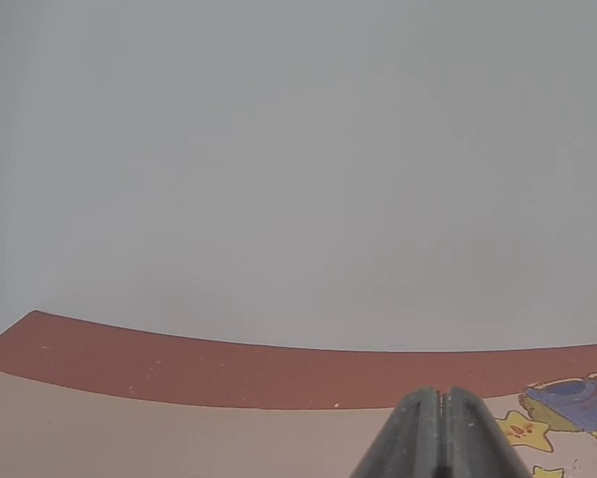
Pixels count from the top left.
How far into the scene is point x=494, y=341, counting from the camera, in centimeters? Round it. 45 centimeters
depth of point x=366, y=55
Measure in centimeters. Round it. 38 centimeters
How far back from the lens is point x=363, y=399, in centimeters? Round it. 34 centimeters
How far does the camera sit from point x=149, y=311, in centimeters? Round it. 42 centimeters
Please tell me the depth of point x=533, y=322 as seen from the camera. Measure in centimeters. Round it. 45 centimeters
